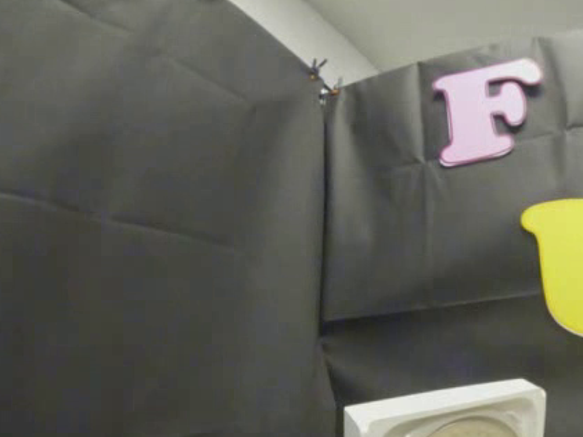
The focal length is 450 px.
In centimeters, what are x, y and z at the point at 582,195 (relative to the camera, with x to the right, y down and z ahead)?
(59.4, -8.1, 78.4)

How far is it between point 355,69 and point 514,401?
3.005 metres

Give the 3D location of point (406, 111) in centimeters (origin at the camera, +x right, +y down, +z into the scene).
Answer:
(30.5, -36.0, 122.6)

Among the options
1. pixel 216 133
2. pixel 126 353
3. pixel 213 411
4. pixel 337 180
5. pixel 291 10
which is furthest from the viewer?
pixel 291 10

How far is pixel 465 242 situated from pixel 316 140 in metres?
0.652

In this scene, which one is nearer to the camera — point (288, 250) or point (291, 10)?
point (288, 250)

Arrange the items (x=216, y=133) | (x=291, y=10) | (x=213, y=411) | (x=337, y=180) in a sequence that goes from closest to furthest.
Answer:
(x=213, y=411), (x=216, y=133), (x=337, y=180), (x=291, y=10)

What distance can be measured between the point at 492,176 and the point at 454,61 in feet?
1.659

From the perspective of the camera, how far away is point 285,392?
911 mm

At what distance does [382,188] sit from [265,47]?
627mm

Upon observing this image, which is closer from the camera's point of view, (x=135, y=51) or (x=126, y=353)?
(x=126, y=353)

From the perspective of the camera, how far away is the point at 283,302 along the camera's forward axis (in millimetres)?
1024

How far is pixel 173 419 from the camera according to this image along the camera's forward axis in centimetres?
67.0

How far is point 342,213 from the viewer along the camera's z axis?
3.950 feet

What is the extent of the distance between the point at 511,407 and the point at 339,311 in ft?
2.268

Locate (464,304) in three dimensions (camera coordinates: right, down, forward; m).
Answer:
(0.365, 0.206, 0.866)

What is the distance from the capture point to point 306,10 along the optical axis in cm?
270.6

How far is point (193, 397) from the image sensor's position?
2.375 feet

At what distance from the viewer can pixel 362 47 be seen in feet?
9.848

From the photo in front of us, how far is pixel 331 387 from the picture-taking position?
3.316 feet

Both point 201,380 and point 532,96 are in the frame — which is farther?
point 532,96

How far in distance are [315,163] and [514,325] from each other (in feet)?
2.603

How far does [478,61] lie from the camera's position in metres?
1.148
